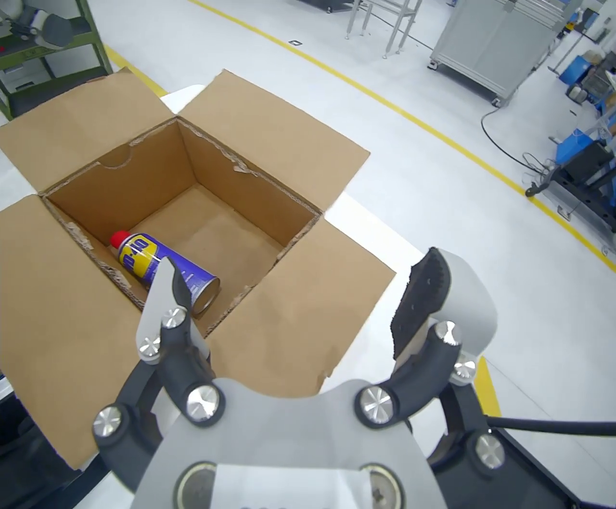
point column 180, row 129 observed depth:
0.39 m.
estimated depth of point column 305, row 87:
1.88 m.
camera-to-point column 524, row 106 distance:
2.39 m.
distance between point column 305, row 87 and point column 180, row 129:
1.90 m.
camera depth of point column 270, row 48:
2.13 m.
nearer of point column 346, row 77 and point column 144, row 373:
Point column 144, row 373.
